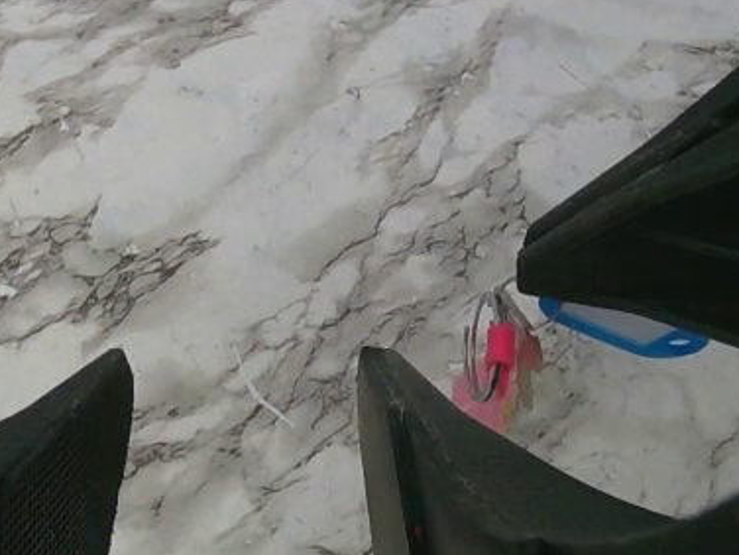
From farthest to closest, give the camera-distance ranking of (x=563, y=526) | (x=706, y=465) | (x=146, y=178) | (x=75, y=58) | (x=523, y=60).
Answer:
(x=523, y=60), (x=75, y=58), (x=146, y=178), (x=706, y=465), (x=563, y=526)

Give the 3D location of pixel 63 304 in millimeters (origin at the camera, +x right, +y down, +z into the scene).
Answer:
(-127, 11, 310)

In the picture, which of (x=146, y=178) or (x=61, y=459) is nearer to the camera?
(x=61, y=459)

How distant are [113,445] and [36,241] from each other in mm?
226

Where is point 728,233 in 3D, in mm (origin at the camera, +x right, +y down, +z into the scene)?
(74, -9, 169)

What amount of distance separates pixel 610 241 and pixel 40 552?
0.456 feet

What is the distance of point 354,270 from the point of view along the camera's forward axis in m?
0.332

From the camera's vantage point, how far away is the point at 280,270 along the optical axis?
0.328m

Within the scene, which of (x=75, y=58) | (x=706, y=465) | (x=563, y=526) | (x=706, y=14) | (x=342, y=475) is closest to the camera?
(x=563, y=526)

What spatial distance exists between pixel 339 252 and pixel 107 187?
0.108m

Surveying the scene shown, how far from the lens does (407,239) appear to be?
342 millimetres

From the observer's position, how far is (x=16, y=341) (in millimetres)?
300

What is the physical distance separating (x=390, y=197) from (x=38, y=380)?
0.170m

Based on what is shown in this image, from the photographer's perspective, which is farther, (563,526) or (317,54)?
(317,54)

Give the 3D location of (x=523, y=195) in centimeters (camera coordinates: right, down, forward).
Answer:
(6.9, -3.7, 35.9)

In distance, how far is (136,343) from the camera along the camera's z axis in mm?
306

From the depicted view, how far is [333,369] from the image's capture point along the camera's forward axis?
1.024ft

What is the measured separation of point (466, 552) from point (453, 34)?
0.362 metres

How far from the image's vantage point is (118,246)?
0.324 metres

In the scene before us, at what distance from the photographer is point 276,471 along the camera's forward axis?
0.291m

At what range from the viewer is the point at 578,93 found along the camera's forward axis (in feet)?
1.278

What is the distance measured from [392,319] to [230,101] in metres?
0.133

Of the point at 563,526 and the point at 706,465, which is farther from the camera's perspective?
the point at 706,465
